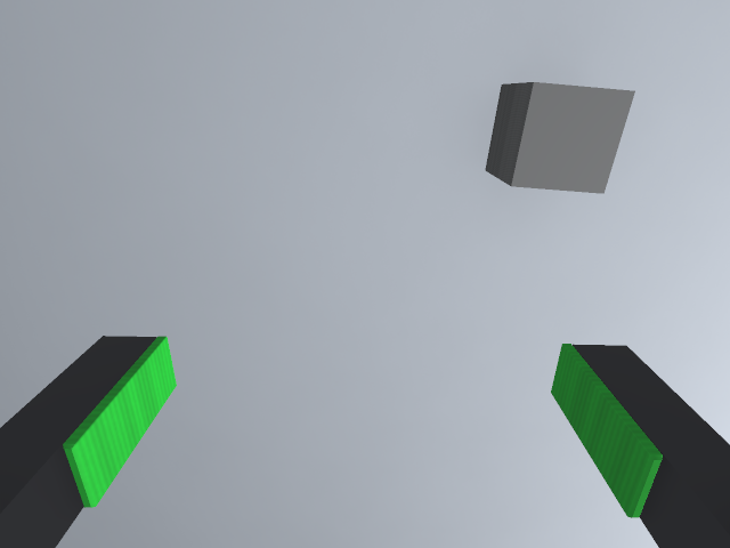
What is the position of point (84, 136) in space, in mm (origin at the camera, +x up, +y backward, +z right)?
(59, -180, -120)

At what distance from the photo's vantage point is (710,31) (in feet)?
0.545

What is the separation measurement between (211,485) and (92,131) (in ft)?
0.695

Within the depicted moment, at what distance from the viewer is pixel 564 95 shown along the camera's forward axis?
0.142 m

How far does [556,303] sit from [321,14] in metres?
0.171

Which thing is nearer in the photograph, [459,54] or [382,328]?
[459,54]

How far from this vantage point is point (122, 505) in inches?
10.57

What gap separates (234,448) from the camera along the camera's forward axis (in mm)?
250

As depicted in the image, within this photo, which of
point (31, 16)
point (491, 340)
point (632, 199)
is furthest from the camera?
point (491, 340)

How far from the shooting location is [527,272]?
0.207 meters

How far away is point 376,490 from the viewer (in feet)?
0.870

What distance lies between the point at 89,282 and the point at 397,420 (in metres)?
0.179

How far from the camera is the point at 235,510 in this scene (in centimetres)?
27.1

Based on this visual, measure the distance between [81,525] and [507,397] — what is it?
0.942 ft

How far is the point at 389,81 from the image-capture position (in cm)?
17.2

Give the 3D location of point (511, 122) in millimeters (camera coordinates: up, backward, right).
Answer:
(57, -159, 56)

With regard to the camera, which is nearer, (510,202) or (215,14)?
(215,14)

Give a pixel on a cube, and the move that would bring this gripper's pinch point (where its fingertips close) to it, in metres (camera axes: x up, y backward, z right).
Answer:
[557, 136], offset (0.069, -0.053, 0.068)
